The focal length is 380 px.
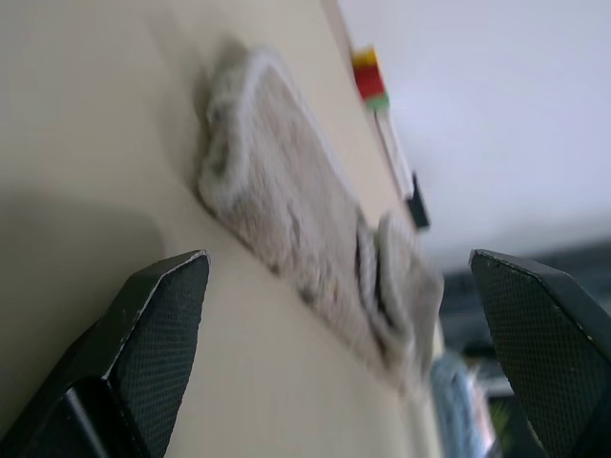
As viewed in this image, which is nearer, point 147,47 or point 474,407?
point 147,47

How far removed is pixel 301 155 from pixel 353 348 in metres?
0.116

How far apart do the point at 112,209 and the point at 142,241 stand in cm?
1.1

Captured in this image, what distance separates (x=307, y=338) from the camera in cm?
15.6

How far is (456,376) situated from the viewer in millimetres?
528

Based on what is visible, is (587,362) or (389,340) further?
(389,340)

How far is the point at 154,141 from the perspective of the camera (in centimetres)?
9.6

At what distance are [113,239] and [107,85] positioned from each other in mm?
37

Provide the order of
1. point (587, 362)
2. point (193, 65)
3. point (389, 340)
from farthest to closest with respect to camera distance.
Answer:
point (389, 340)
point (193, 65)
point (587, 362)

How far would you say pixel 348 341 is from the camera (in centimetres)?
20.7

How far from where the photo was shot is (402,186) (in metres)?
0.794

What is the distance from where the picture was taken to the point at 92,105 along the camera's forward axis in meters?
0.081

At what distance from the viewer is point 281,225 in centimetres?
13.8

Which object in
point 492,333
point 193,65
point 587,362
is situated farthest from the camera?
point 193,65

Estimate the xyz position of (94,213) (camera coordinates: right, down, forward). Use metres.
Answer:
(-0.042, -0.003, 0.073)

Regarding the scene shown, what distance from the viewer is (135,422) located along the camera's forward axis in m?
0.060

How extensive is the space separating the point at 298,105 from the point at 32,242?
0.142 metres

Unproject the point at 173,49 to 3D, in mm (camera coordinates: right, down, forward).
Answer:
(-40, -55, 113)

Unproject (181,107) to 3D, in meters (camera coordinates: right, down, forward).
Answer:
(-0.036, -0.036, 0.109)

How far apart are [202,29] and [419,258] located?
0.261 meters

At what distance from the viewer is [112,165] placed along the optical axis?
81mm

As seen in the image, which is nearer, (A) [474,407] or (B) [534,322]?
(B) [534,322]
